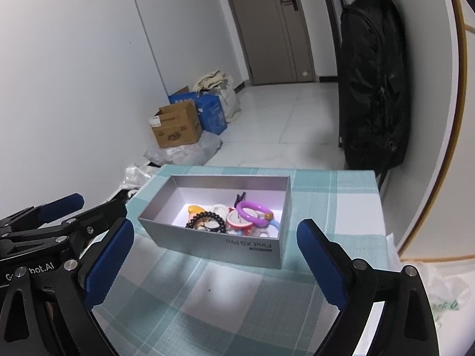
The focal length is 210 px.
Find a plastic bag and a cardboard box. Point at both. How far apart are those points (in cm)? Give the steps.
Plastic bag: at (196, 154), depth: about 118.5 cm
Cardboard box: at (207, 104), depth: about 137.4 cm
Offset in the image plane: about 35.2 cm
Depth offset = 137.4 - 118.5 = 18.9 cm
Straight-line distance = sqrt(offset in the image plane^2 + depth offset^2) = sqrt(35.2^2 + 18.9^2) = 40.0 cm
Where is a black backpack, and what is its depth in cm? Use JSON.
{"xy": [374, 88], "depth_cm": 30.2}
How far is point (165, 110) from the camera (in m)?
1.272
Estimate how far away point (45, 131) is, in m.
0.714
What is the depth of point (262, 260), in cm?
20.3
